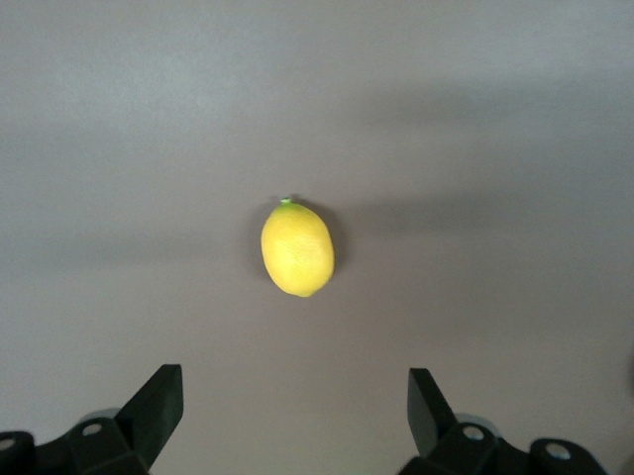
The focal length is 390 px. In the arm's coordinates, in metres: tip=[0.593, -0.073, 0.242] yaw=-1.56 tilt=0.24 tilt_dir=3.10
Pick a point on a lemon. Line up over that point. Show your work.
Lemon: pixel (298, 252)
Going straight down, the gripper lands at: (310, 247)
Offset right in the image ≈ -0.010 m
Offset up in the image ≈ -0.004 m
Image right, in the arm's axes = (cos(yaw), sin(yaw)) = (cos(-1.56), sin(-1.56)) = (0.011, -1.000)
Image up, in the arm's axes = (-sin(yaw), cos(yaw)) = (1.000, 0.011)
Move = offset right * image right + offset up * image up = -0.010 * (0.011, -1.000) + (-0.004) * (1.000, 0.011) = (-0.004, 0.010) m
New position = tip + move = (0.593, -0.073) + (-0.004, 0.010) = (0.589, -0.063) m
Length of the move = sqrt((-0.004)^2 + 0.010^2) = 0.011 m
Lined up already (within 0.02 m)? 0.011 < 0.02, so yes
